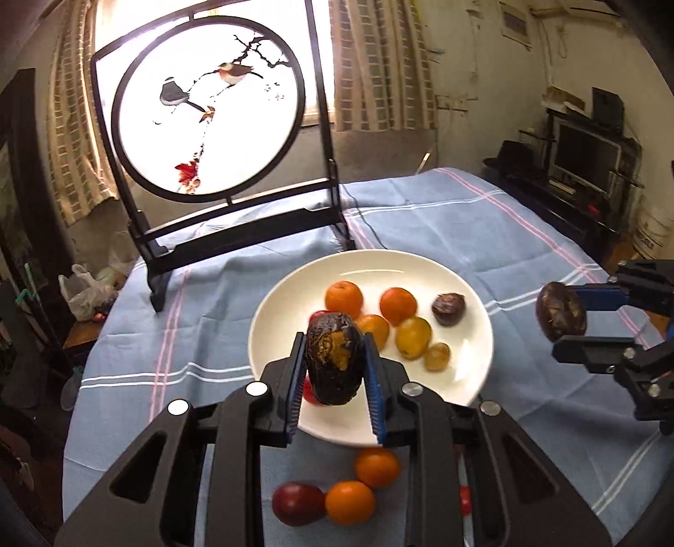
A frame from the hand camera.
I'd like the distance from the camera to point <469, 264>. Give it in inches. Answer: 14.2 inches
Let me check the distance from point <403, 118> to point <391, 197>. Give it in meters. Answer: 0.511 meters
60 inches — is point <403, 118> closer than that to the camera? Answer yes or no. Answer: Yes
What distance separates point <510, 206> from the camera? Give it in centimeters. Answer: 46.9 centimeters
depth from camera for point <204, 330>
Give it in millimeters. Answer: 298 millimeters
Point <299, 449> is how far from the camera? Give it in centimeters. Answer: 19.1 centimeters
